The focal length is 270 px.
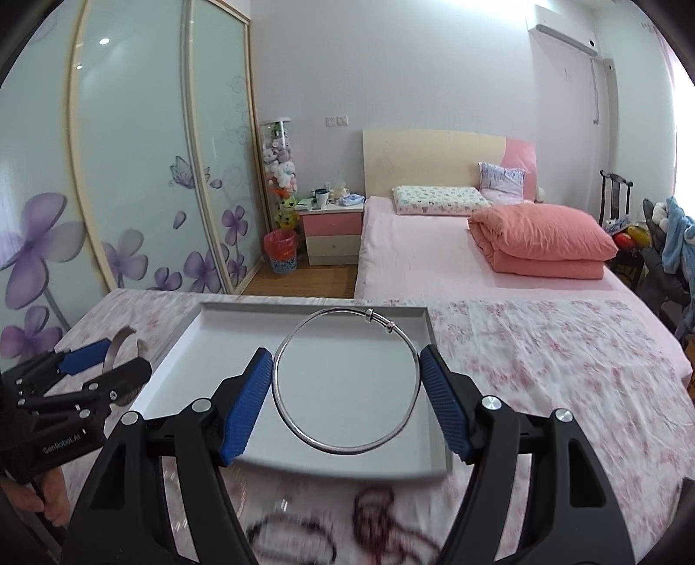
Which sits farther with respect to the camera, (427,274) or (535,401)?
(427,274)

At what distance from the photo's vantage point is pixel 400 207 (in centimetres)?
166.3

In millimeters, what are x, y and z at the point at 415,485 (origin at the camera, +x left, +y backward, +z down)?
(-54, -162, 160)

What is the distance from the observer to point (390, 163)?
1.908 metres

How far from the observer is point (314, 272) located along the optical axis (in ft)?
6.653

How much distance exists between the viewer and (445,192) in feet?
5.796

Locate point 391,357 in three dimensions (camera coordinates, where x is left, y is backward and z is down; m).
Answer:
(-0.050, -0.293, 0.085)

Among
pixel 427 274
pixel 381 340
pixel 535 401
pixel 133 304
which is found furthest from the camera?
pixel 427 274

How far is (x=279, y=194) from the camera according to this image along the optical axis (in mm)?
2005

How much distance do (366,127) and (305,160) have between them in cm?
56.4

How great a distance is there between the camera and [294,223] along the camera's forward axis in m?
2.075

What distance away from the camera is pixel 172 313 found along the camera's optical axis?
397 mm

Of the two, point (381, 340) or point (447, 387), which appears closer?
point (447, 387)

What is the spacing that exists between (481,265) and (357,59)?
5.908 feet

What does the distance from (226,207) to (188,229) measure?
40.5 centimetres

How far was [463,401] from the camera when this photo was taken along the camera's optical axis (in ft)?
0.239

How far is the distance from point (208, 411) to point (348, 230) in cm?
190.6

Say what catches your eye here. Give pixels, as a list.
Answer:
- bangle (304, 434)
